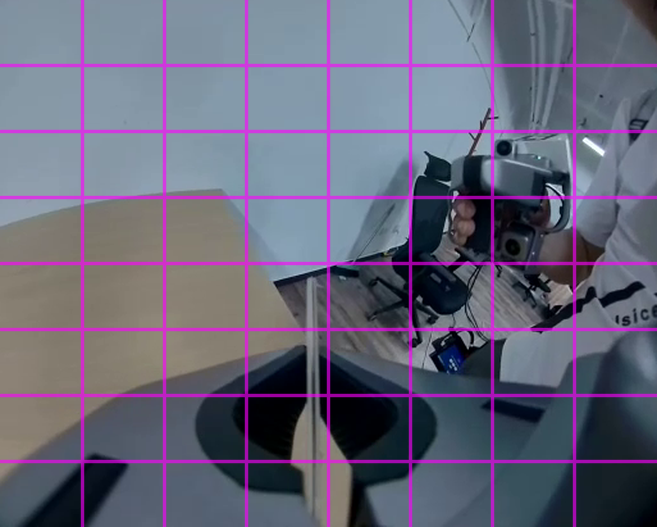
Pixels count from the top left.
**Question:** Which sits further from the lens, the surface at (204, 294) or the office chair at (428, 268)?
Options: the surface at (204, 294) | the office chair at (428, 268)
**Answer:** the office chair at (428, 268)

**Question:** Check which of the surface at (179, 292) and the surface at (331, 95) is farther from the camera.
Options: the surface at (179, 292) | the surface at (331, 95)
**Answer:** the surface at (331, 95)

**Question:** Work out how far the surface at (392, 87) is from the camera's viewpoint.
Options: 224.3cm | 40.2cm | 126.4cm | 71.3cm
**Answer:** 71.3cm

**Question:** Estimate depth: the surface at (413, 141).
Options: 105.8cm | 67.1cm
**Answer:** 105.8cm

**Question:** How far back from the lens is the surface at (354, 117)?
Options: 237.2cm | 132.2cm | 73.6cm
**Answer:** 73.6cm

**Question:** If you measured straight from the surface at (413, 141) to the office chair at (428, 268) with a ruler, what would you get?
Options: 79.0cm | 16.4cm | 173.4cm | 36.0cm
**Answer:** 79.0cm

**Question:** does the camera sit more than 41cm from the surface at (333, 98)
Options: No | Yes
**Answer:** Yes

